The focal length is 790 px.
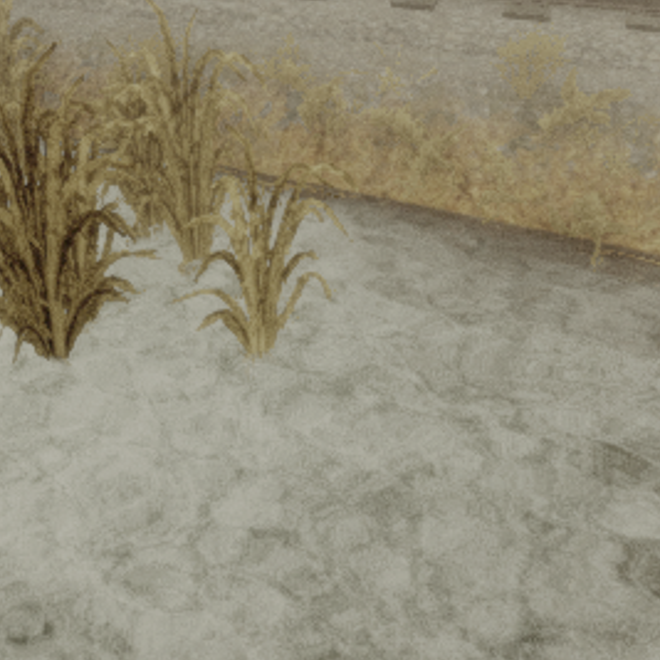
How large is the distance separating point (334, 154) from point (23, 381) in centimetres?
285

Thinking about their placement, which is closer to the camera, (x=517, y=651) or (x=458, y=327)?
(x=517, y=651)

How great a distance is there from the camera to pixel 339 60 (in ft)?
20.7

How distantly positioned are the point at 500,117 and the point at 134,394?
3.40m

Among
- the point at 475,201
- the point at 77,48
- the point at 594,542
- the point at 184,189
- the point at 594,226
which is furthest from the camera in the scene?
the point at 77,48

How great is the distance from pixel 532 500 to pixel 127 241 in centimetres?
299

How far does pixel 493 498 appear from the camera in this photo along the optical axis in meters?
3.93

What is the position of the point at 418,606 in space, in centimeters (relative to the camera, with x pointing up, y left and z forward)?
(-107, -33, 349)

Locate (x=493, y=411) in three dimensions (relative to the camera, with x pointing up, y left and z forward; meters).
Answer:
(-0.38, -0.81, 4.33)

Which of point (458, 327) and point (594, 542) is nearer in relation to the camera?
point (594, 542)

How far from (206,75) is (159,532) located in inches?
156

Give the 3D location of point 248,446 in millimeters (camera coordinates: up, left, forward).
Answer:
(-544, 421, 4046)

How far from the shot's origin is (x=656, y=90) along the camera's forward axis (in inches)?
238

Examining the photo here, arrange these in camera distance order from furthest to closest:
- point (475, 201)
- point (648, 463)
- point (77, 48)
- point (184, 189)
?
point (77, 48)
point (475, 201)
point (184, 189)
point (648, 463)

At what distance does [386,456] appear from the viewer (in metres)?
4.06

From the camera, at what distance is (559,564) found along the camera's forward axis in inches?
145

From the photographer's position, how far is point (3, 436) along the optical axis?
398 cm

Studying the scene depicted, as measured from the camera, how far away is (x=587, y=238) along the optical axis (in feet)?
17.8

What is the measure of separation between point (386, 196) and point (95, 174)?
2.35 meters

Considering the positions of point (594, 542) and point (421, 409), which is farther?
point (421, 409)

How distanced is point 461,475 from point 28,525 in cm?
200

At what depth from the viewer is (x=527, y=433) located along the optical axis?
424 cm

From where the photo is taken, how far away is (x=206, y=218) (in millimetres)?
3696
